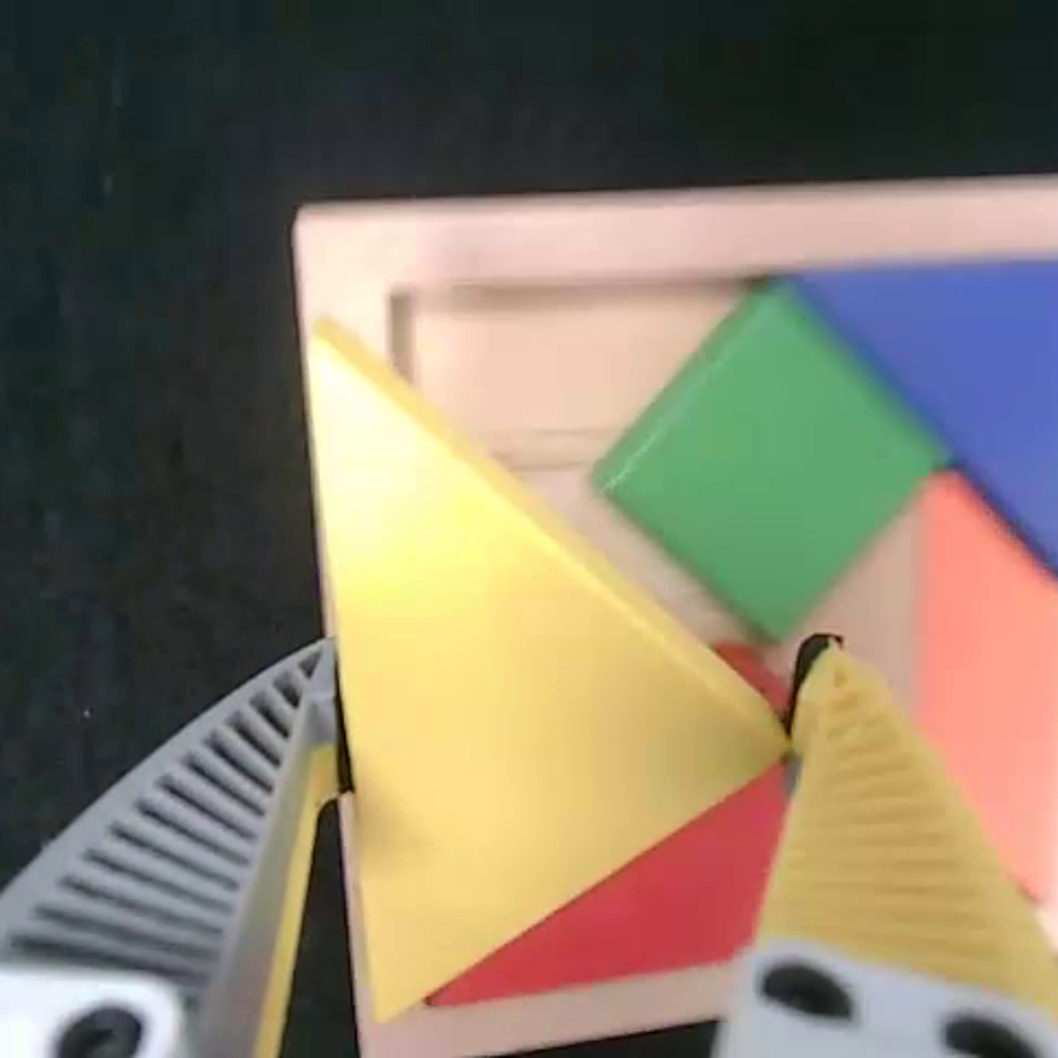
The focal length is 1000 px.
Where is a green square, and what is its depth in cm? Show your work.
Position in the image: (772, 457)
Edges: (681, 561), (857, 364)
Apparent size = sqrt((857 - 681)^2 + (561 - 364)^2) = 264 px
Actual size: about 3.4 cm
Depth = focal length * actual size / apparent size = 1000 * 3.4 / 264 = 12.9 cm
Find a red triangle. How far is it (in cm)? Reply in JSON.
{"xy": [679, 909], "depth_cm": 14.3}
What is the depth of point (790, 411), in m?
0.130
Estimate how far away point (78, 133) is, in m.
0.119
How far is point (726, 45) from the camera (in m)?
0.128
